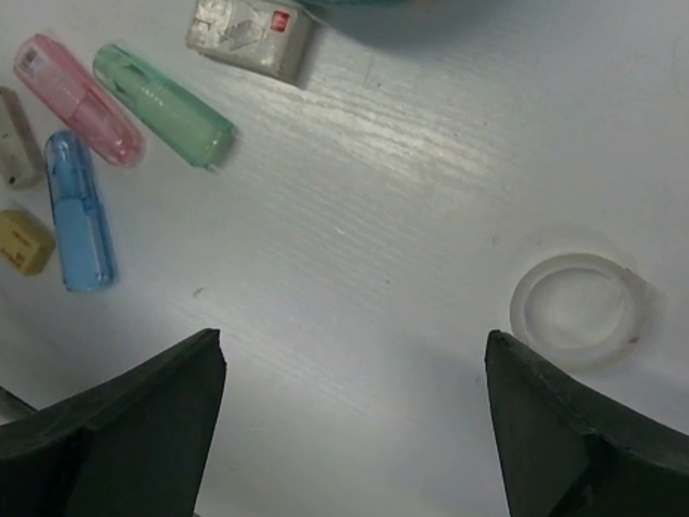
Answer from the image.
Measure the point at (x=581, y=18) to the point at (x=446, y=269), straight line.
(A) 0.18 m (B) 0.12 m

(B)

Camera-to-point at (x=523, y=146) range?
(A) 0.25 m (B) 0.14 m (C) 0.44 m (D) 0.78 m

(A)

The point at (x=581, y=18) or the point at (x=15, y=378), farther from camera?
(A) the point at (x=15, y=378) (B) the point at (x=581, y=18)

(A)

